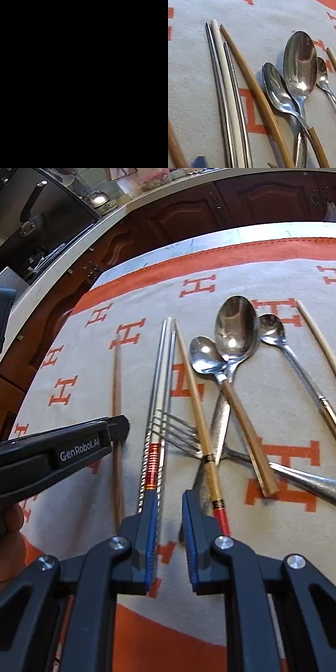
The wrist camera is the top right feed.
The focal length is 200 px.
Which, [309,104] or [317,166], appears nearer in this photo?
[317,166]

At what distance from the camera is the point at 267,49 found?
0.190 metres

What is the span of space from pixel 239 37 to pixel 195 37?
0.042 meters

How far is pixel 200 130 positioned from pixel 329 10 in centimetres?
27.4

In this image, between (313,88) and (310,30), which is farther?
(310,30)

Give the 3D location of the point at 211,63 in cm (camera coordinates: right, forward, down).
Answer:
(-3.3, 16.0, -1.7)

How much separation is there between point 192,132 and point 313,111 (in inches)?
4.37

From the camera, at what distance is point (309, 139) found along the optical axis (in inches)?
5.83

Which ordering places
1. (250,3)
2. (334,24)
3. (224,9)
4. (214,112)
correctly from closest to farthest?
(214,112)
(224,9)
(250,3)
(334,24)

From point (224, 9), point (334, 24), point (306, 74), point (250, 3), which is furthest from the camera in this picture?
point (334, 24)

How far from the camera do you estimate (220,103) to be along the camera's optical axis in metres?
0.146

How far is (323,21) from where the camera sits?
0.261 m

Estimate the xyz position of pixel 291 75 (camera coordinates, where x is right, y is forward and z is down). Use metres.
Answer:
(0.034, 0.170, -0.008)

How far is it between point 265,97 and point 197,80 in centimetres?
5.5

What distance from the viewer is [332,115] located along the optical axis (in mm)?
186

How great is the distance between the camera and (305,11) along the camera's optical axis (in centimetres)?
25.4

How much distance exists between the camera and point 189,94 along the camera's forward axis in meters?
0.141

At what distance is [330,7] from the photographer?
0.295m

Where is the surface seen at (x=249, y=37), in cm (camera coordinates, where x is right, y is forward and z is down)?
(-0.1, 18.9, -4.5)

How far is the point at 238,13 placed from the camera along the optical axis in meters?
0.201

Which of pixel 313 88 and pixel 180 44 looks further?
pixel 313 88

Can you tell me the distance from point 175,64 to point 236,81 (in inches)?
2.03

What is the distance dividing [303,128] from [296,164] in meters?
0.028
